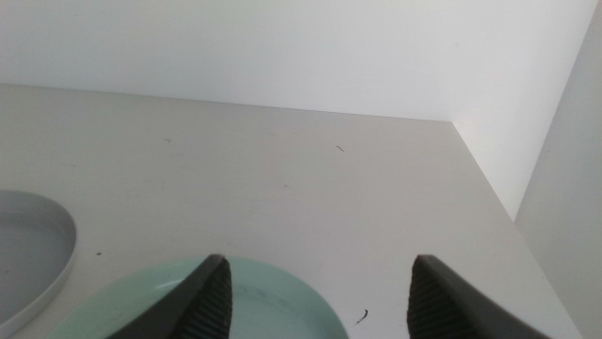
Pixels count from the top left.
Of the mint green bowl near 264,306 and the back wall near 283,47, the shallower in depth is the mint green bowl.
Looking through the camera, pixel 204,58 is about 0.590 m away.
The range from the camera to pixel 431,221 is 0.416 m.
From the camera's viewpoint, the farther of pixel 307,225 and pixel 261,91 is pixel 261,91.
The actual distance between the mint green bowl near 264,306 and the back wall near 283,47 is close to 0.373 m.
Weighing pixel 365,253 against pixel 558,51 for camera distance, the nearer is pixel 365,253.
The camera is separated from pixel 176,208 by 0.407 m.
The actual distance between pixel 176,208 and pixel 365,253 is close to 0.182 m.
